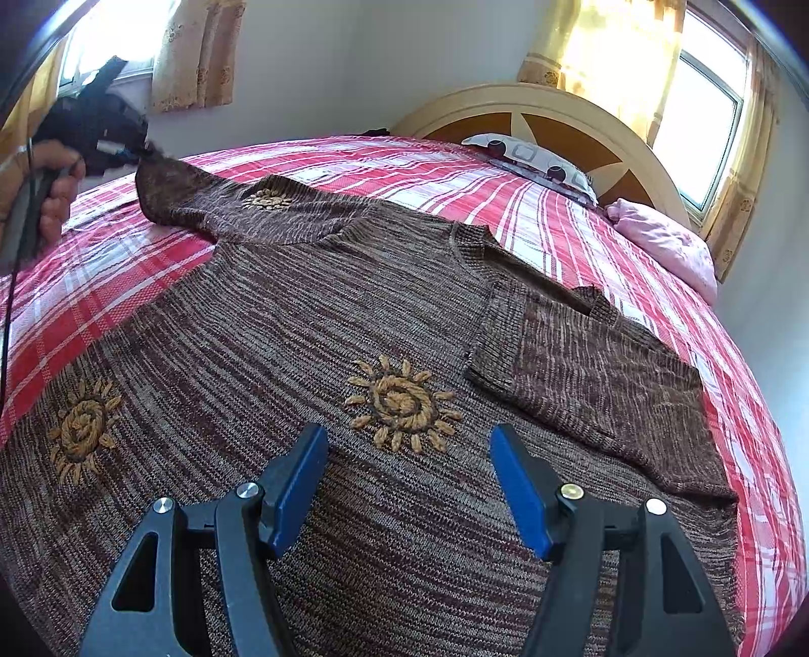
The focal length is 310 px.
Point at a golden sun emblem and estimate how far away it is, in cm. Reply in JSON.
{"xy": [405, 407], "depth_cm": 14.7}
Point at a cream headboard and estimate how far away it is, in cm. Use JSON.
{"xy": [566, 124], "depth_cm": 114.5}
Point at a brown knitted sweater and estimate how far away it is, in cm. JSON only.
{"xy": [389, 325], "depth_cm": 18.7}
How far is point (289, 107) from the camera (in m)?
1.288
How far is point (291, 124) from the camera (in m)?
1.395
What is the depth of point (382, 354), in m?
0.169
